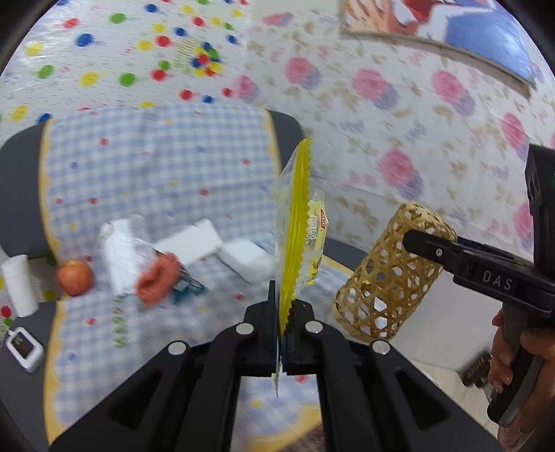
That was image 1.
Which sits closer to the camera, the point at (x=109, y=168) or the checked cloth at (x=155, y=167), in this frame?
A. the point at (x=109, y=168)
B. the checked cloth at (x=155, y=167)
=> A.
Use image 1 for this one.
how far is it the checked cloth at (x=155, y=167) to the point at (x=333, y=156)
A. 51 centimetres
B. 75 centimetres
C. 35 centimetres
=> A.
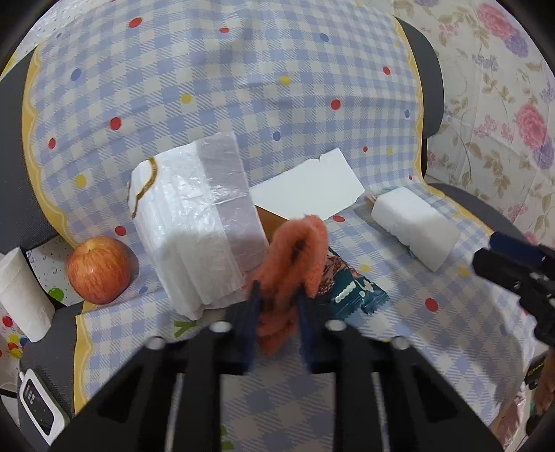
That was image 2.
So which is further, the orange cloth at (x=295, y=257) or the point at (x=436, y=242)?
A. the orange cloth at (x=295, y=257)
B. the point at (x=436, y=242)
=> B.
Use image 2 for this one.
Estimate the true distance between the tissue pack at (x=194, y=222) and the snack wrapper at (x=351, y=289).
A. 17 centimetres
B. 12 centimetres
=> B.
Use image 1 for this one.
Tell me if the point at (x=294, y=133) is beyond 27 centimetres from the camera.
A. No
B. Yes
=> B.
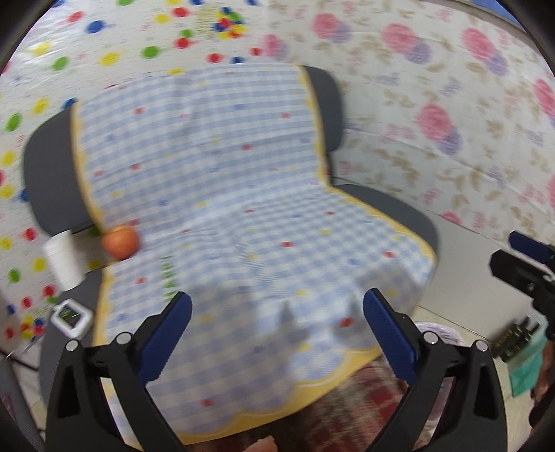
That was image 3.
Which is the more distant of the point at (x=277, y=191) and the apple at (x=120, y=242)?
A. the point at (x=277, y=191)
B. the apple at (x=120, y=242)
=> A.
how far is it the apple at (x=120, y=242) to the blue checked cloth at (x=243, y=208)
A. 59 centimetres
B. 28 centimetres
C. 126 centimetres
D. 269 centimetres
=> B.
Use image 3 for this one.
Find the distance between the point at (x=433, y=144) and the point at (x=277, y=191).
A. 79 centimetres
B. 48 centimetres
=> B.
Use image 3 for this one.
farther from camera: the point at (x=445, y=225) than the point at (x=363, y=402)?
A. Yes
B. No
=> A.
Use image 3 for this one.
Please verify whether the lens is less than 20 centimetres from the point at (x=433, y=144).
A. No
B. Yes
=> A.
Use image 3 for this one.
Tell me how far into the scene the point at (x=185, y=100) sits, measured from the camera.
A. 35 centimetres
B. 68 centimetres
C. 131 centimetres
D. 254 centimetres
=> A.
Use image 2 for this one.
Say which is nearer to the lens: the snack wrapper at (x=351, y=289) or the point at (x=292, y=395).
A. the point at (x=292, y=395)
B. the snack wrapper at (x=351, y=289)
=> A.
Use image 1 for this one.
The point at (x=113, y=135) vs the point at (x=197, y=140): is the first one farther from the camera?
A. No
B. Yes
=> A.
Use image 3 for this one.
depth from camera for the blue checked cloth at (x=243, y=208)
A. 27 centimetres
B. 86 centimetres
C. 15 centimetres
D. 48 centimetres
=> D.
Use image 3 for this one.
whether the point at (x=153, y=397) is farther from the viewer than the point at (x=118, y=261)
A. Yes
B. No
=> B.
